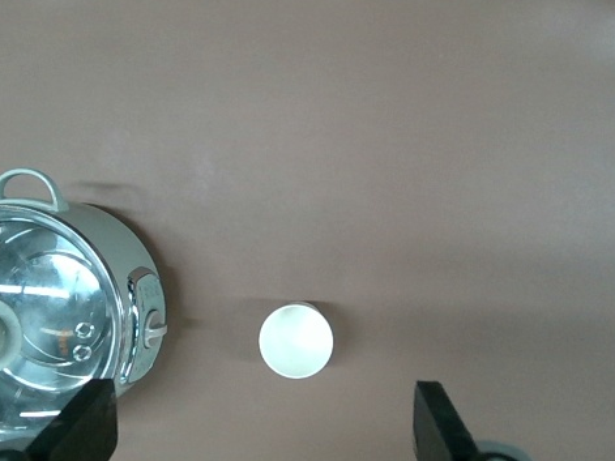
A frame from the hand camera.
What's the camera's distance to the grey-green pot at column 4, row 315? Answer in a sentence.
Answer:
The grey-green pot at column 4, row 315 sits about 45.4 cm away.
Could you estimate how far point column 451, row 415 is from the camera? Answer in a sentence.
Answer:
It's roughly 13.1 cm from the lens.
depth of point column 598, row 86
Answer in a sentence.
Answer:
Point column 598, row 86 sits about 59.3 cm away.
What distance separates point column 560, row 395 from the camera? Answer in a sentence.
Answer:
It's roughly 60.4 cm from the lens.
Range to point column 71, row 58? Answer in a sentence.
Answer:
The depth is 61.3 cm.
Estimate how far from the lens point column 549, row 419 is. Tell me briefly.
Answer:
Roughly 60.5 cm from the viewpoint.
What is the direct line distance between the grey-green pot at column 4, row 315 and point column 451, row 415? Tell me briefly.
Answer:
Roughly 45.0 cm in a straight line.
